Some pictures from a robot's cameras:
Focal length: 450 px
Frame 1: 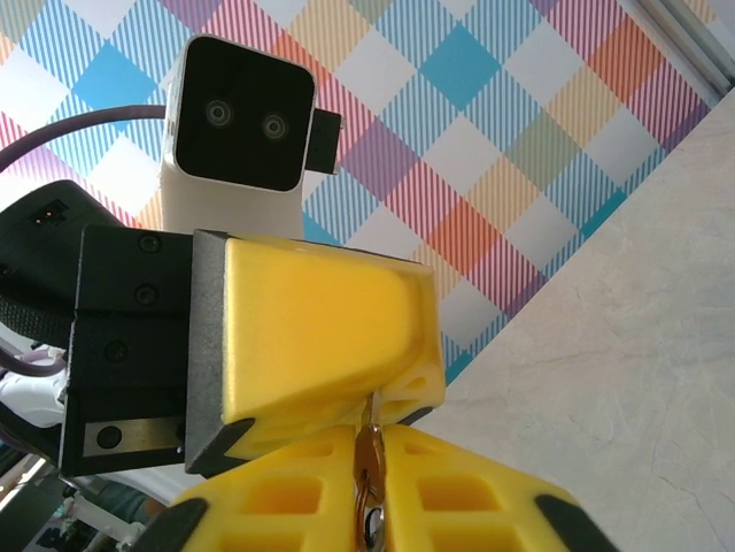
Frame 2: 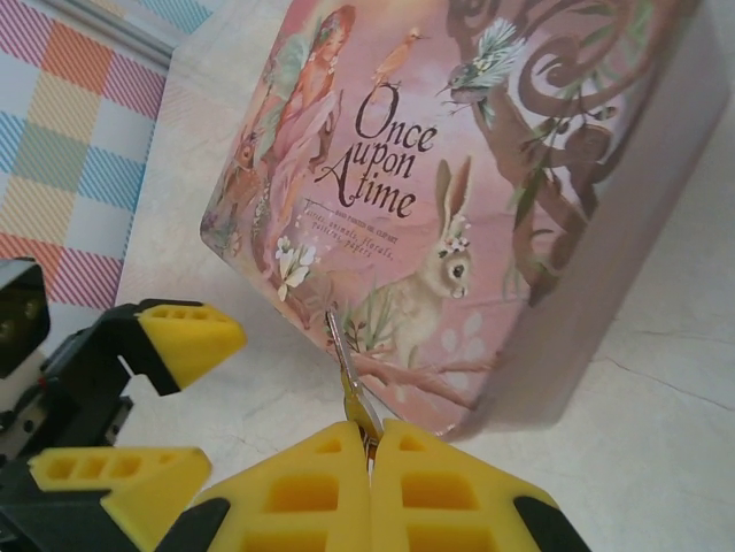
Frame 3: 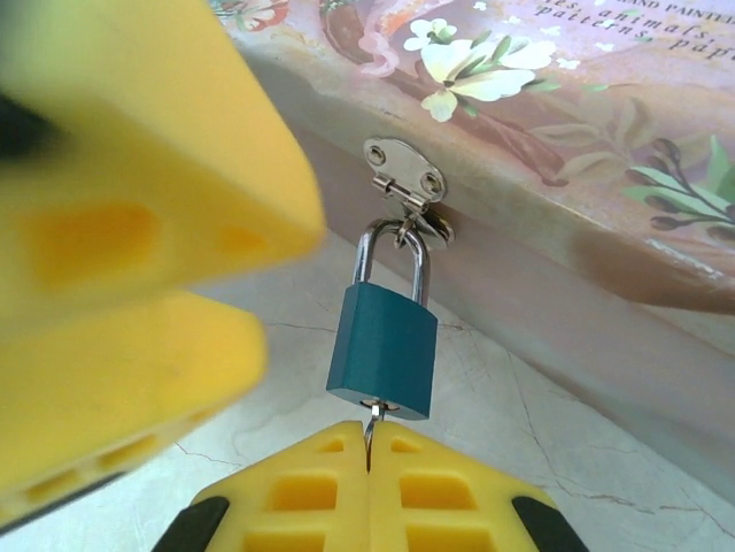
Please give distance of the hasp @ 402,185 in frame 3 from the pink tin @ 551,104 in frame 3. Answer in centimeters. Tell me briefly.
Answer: Straight line: 3.5cm.
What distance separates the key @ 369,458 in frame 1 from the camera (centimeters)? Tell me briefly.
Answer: Roughly 8.2cm from the viewpoint.
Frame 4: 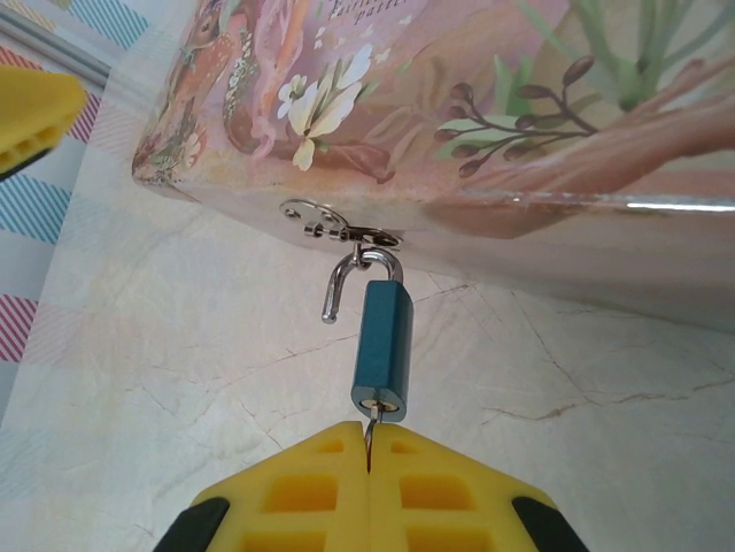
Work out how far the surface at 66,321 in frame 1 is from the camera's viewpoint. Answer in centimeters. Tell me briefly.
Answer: That's 18.4cm.
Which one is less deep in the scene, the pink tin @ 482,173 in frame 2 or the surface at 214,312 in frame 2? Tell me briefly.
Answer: The pink tin @ 482,173 in frame 2 is the nearer one.
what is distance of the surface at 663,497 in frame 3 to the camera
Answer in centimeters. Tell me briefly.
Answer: Close to 12.3cm.
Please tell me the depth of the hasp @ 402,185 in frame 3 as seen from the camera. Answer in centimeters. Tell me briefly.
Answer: Roughly 10.4cm from the viewpoint.
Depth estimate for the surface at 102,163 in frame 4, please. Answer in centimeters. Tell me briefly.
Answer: Somewhere near 56.9cm.
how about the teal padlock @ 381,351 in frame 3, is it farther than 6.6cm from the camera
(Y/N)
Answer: Y.
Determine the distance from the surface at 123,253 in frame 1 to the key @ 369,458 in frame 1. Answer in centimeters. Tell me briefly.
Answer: Around 8.6cm, point to point.
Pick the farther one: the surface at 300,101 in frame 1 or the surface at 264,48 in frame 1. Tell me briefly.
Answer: The surface at 264,48 in frame 1 is more distant.
